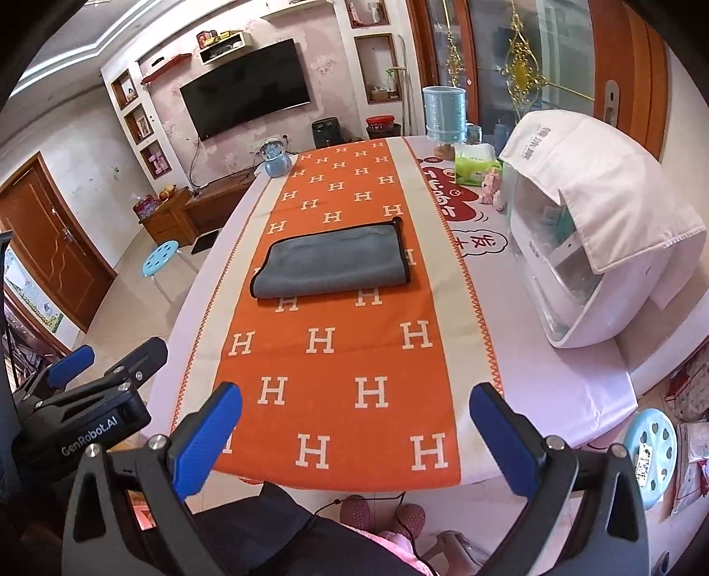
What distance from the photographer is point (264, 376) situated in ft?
1.316

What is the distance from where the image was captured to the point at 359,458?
0.301 meters

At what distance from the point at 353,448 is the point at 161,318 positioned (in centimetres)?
207.4

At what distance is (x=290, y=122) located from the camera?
193.3cm

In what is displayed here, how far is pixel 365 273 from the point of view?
0.469m

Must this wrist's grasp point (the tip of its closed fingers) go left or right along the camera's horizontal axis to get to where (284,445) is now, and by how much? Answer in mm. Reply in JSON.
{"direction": "left", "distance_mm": 98}

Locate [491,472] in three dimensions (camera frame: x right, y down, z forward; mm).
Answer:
(168, 208, 255)

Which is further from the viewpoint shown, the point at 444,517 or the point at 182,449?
the point at 444,517

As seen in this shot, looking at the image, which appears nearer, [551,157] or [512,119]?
[551,157]

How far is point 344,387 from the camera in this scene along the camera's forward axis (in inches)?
14.50

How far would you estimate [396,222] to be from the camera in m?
0.566

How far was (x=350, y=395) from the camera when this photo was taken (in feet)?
1.177

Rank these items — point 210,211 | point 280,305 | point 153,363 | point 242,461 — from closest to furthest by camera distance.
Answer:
point 153,363, point 242,461, point 280,305, point 210,211

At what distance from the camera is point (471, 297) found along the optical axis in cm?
42.2

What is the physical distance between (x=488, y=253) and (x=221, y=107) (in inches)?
97.23

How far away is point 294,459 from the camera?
31.1 centimetres

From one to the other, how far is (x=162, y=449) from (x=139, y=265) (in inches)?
134.02

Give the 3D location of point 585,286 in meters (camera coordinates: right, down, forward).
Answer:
(0.290, -0.023, 0.250)

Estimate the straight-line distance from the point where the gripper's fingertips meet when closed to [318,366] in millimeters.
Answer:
279

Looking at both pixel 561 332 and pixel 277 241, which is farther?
pixel 277 241

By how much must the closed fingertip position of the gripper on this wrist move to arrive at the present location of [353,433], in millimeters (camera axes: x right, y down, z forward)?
(-4, 131, 194)

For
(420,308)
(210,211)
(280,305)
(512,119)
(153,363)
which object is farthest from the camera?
(210,211)

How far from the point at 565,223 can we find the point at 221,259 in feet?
2.467

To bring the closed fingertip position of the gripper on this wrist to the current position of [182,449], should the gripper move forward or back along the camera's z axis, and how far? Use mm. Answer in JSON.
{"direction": "back", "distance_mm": 63}

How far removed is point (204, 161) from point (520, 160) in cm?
280.0

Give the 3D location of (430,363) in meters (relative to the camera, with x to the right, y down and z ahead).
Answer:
(0.106, 0.083, 0.367)

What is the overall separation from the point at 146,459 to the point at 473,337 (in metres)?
0.402
